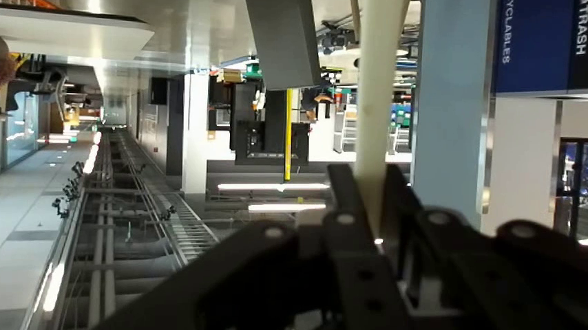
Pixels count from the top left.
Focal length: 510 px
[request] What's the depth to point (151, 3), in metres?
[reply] About 3.942 metres from the camera.
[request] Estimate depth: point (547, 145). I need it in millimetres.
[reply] 2539 millimetres or so.
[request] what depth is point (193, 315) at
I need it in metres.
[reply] The camera is 0.093 metres from point (193, 315).
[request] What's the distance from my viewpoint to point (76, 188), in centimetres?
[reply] About 723.1 centimetres.
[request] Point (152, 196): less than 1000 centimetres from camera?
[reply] Yes.
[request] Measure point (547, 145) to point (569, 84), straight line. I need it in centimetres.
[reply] Roughly 62.8 centimetres in a straight line.
